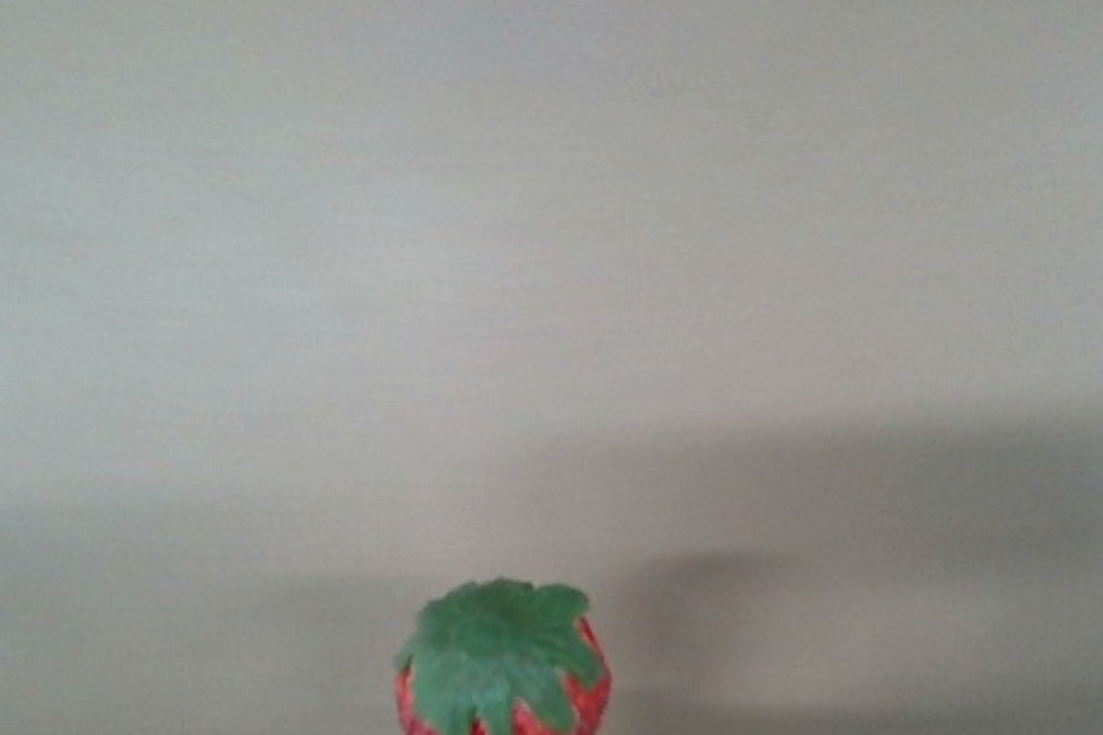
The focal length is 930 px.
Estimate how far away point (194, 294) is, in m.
0.21
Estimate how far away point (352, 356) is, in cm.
20.5
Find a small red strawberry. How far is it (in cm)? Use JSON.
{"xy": [502, 717], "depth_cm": 12.9}
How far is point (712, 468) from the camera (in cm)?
19.9
